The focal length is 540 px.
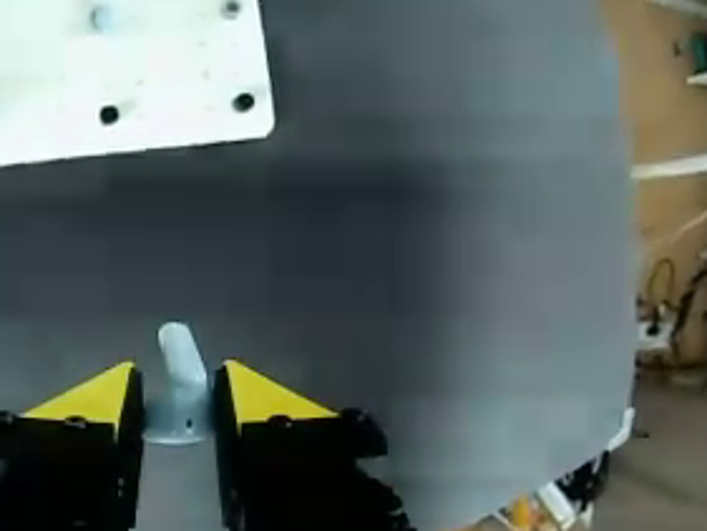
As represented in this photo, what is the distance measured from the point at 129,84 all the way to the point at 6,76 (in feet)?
0.245

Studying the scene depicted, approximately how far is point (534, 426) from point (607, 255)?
167mm

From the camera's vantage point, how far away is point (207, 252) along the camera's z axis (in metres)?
0.310

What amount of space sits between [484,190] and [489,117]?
56 millimetres

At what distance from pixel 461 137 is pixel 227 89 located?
0.584 ft

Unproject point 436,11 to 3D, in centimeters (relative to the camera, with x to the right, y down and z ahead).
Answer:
(7.2, -18.5, 36.9)

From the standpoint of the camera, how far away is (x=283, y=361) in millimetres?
339

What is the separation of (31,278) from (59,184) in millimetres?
58

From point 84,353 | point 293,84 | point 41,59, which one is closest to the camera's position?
point 41,59

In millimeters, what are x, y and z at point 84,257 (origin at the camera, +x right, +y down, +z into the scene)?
(-153, -1, 279)

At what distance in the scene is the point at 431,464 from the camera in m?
0.403

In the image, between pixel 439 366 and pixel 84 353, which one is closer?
pixel 84 353

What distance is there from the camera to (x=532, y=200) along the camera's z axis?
1.380 ft

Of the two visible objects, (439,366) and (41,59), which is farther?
(439,366)

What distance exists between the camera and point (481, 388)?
415mm

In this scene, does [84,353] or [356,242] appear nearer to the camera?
[84,353]

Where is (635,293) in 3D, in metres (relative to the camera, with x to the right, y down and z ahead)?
(0.298, 0.040, 0.502)

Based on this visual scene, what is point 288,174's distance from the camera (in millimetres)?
328

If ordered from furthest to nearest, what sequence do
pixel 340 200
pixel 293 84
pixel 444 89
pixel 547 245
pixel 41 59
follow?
pixel 547 245 → pixel 444 89 → pixel 340 200 → pixel 293 84 → pixel 41 59

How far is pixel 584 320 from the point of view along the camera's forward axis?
466 mm

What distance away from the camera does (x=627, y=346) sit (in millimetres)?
506

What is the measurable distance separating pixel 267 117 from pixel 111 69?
0.099 metres

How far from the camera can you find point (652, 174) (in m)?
1.634
